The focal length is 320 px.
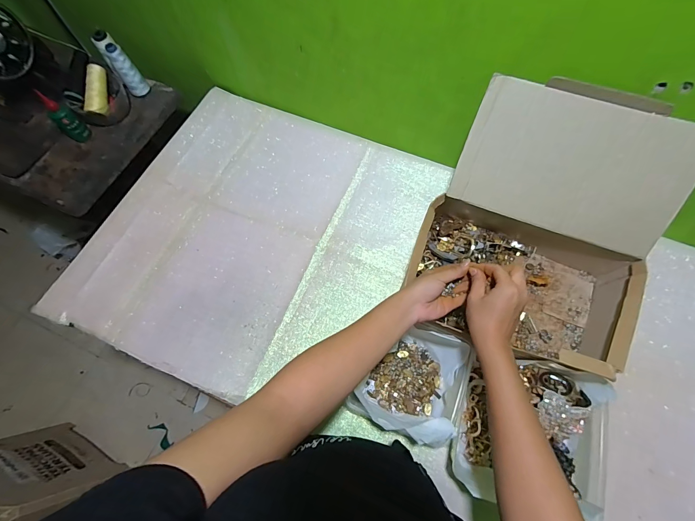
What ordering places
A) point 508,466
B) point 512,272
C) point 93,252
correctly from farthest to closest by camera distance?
point 93,252 → point 512,272 → point 508,466

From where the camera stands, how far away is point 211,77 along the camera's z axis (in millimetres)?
807

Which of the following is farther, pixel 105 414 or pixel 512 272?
pixel 105 414

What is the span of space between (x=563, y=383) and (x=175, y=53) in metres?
1.059

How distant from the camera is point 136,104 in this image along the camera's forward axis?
817 millimetres

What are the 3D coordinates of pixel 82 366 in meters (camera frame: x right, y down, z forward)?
(-1.045, 0.416, 1.274)

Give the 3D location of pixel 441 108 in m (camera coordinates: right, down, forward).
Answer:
(0.168, -0.273, 0.580)

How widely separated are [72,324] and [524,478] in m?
0.754

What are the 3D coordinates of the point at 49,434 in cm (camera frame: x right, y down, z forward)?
(-104.4, 61.2, 113.3)

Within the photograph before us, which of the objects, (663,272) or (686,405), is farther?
(663,272)

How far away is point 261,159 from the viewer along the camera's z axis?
0.724 metres

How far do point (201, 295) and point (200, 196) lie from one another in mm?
225

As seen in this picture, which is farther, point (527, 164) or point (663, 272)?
point (663, 272)

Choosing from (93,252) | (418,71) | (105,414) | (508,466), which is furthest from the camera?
(105,414)

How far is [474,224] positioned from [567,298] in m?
0.210

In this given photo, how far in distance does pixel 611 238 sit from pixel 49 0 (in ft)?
4.313

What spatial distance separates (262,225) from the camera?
662mm

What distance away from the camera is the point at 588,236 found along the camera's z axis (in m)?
0.512

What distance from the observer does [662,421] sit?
503mm

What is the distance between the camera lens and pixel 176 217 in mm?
679

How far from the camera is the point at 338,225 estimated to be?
25.80 inches

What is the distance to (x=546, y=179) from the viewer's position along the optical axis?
51.2cm

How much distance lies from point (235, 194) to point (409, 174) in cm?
37.8
